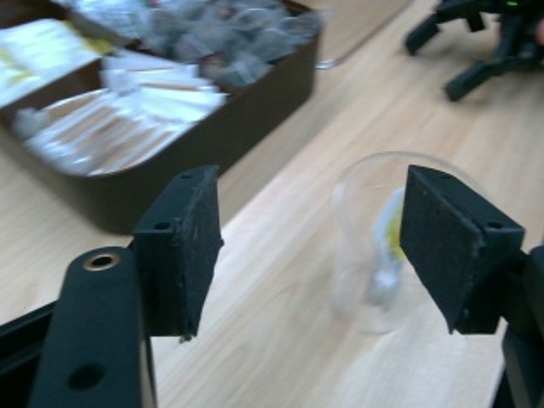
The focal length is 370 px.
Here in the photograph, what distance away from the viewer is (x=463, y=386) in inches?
7.87

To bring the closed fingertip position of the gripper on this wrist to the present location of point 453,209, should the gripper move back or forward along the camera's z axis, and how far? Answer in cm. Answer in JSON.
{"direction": "back", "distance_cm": 2.3}

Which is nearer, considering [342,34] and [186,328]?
[186,328]

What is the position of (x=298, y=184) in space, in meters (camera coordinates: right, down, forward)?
(0.021, -0.015, 0.287)

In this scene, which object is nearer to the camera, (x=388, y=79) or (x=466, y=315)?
(x=466, y=315)

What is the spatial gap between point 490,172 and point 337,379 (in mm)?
212

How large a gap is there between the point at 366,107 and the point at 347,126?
3.4cm

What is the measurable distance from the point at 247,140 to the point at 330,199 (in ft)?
0.26

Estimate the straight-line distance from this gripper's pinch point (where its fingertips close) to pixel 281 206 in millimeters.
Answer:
167

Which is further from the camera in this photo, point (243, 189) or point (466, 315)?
point (243, 189)

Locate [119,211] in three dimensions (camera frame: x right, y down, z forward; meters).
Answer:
(-0.094, 0.005, 0.233)

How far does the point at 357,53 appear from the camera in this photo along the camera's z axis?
1.309ft

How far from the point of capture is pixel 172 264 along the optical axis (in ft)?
0.26

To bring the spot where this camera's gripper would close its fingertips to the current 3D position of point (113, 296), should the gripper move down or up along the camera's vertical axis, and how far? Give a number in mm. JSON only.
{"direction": "down", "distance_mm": 21}

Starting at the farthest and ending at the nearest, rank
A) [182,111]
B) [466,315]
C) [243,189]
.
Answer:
1. [243,189]
2. [182,111]
3. [466,315]

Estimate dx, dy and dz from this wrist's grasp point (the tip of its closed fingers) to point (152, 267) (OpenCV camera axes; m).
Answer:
(-0.035, 0.018, -0.028)

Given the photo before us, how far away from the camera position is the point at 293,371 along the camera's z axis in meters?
0.20

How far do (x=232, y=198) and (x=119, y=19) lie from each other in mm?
199

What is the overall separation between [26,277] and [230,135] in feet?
0.53

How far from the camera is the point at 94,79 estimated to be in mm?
298

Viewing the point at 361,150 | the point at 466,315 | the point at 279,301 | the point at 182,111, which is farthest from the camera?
the point at 361,150

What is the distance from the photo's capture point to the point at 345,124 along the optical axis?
329 mm

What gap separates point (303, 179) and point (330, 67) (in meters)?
0.16

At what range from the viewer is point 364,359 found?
0.21 m

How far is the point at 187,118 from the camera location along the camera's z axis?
0.26 metres

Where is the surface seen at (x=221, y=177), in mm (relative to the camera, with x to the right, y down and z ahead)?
(-39, -21, 290)

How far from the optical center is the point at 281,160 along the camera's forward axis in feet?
0.99
